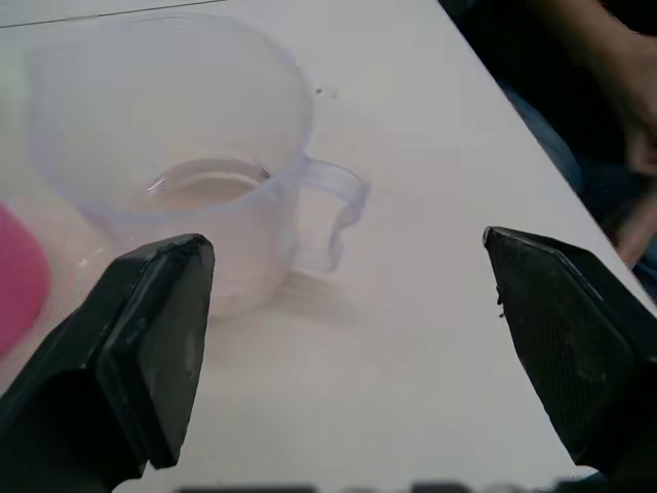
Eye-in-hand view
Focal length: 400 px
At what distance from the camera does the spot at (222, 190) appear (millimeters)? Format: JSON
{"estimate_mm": 206}
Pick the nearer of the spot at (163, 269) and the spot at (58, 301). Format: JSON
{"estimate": "spot at (163, 269)"}
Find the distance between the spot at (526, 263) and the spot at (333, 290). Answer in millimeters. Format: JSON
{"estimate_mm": 108}
